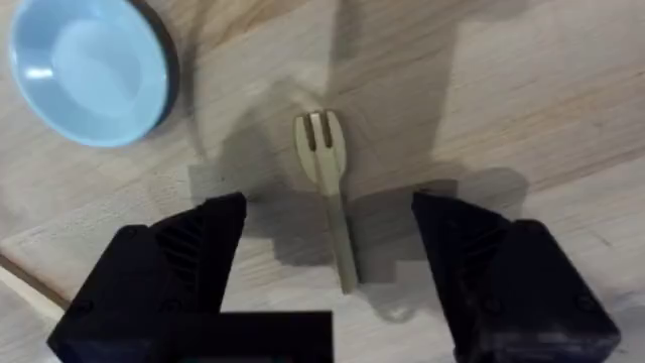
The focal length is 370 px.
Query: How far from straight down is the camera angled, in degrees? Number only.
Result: 22
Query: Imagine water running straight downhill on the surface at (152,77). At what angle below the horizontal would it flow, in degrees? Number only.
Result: 22
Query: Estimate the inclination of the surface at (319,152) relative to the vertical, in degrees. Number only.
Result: 87
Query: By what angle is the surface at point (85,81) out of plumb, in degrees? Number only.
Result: 89
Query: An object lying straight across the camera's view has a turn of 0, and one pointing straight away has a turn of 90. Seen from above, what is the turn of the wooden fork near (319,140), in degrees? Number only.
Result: 74
